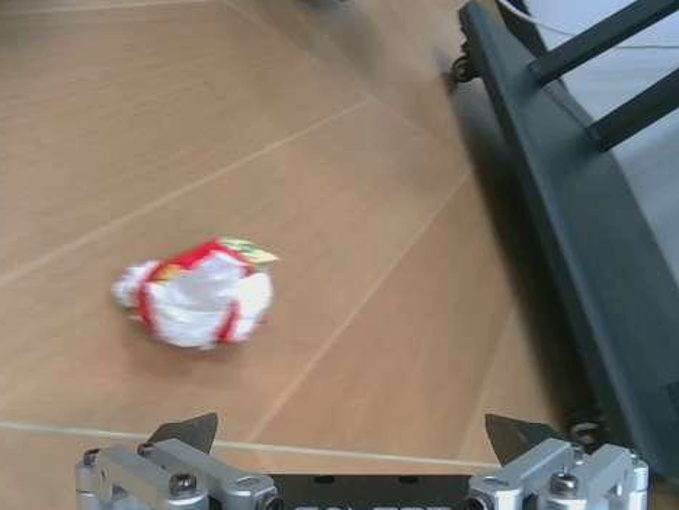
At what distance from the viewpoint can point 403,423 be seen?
41.7 cm

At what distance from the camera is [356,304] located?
0.45 m

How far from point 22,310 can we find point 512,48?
81.6 centimetres

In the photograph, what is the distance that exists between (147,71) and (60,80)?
72mm

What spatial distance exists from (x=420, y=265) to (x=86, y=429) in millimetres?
361

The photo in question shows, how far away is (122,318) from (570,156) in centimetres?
71.1

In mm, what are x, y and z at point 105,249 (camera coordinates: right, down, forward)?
(-130, -3, 313)

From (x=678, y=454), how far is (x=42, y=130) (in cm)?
60.9

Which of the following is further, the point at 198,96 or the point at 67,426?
the point at 198,96

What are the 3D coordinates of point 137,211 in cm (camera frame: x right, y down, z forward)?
(-12.2, -2.6, 34.2)

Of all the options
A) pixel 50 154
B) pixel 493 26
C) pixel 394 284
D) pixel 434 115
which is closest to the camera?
pixel 50 154

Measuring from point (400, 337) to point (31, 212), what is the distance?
289 mm

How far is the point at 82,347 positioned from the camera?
0.28 metres

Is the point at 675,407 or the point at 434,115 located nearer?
the point at 675,407

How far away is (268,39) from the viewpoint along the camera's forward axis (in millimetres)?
557

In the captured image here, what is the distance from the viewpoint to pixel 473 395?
50.4 centimetres

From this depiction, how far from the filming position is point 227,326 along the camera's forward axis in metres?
0.30

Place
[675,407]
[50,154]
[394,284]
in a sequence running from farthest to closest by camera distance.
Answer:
[675,407], [394,284], [50,154]

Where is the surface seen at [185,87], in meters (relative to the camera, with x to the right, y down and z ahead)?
(-0.116, -0.125, 0.433)

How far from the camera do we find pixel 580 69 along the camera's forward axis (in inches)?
48.10

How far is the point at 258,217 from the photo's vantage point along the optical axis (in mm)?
418

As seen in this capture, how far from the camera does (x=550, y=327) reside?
70.5cm

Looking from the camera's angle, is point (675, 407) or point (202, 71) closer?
point (202, 71)
